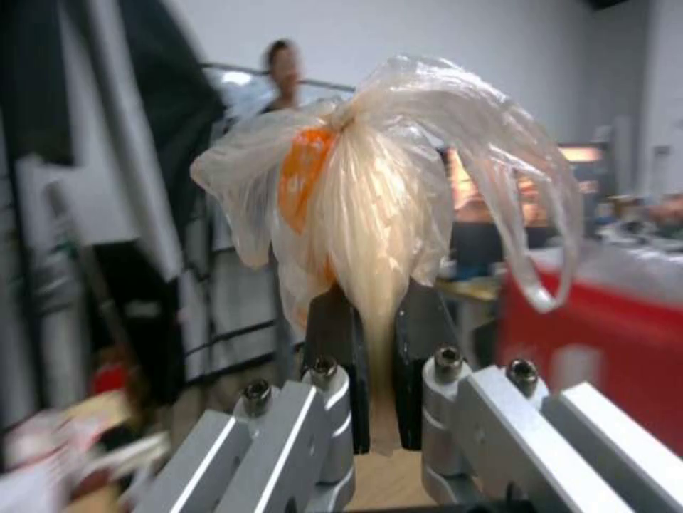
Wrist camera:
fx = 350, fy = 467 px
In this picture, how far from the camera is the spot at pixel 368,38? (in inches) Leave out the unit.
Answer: 117.3
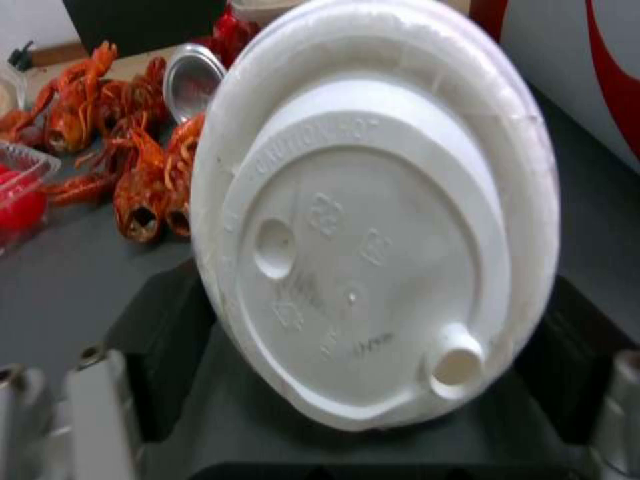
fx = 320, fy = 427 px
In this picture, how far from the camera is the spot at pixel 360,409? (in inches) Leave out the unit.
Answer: 3.5
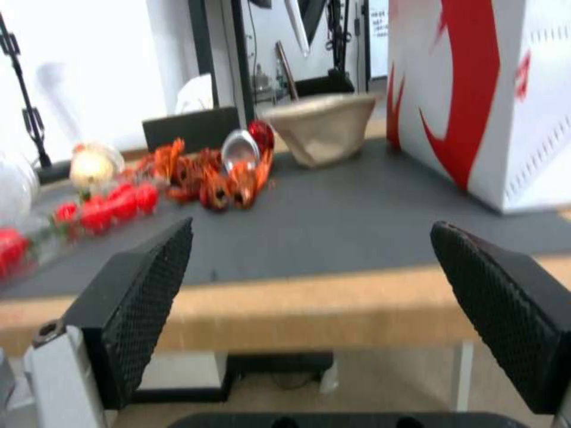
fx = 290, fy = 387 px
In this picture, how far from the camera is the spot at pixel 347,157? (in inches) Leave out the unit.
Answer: 18.1
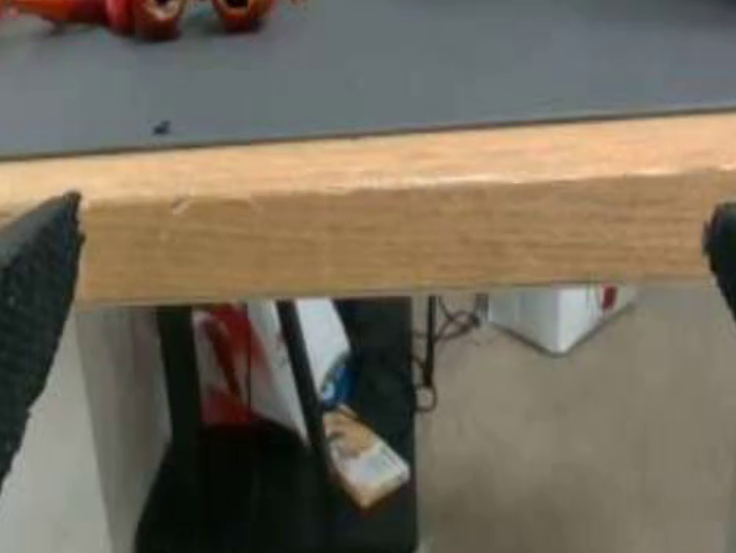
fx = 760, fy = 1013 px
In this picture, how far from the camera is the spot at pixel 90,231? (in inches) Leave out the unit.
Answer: 7.6
